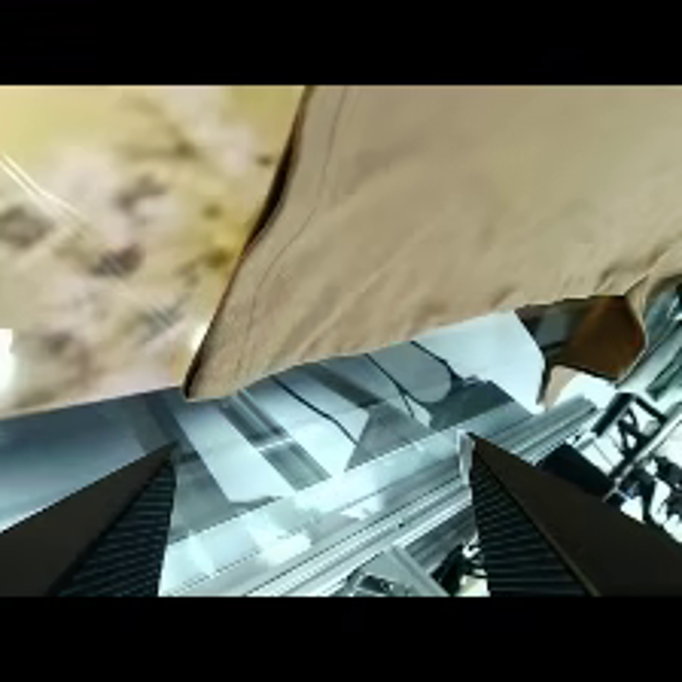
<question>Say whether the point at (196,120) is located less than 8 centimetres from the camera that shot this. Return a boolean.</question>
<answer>False</answer>
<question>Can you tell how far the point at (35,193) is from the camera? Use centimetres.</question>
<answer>About 16.5 centimetres</answer>
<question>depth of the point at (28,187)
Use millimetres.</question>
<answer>About 163 millimetres</answer>
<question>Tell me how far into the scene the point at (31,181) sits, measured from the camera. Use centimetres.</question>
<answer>About 16.3 centimetres</answer>
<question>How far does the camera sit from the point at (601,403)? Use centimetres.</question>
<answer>About 103.5 centimetres</answer>
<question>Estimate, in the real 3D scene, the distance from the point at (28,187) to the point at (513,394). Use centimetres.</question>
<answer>About 49.5 centimetres</answer>
